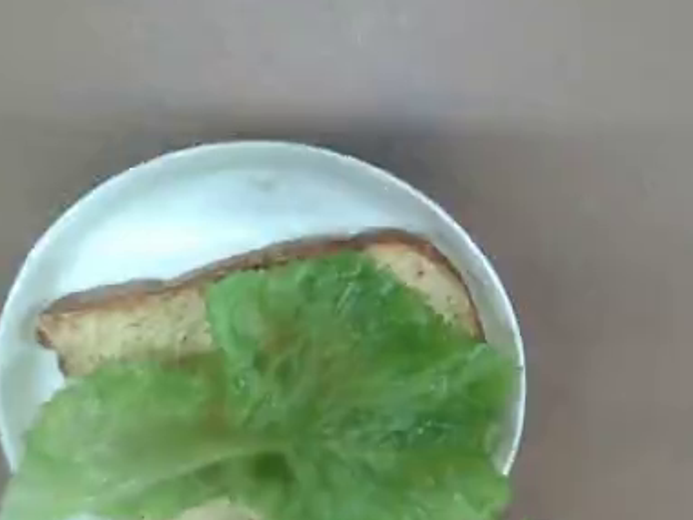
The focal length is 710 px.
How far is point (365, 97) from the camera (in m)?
0.238
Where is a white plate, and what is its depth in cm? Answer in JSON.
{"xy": [197, 205], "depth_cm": 23.9}
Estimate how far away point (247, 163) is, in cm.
23.3
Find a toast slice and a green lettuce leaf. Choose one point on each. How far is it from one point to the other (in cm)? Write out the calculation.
Toast slice: pixel (141, 318), depth: about 23.1 cm
Green lettuce leaf: pixel (343, 413), depth: about 22.7 cm
Difference in the image plane: about 7.3 cm
Depth difference = 23.1 - 22.7 = 0.4 cm
Distance = sqrt(difference in the image plane^2 + depth difference^2) = sqrt(7.3^2 + 0.4^2) = 7.3 cm
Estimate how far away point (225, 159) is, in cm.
23.0
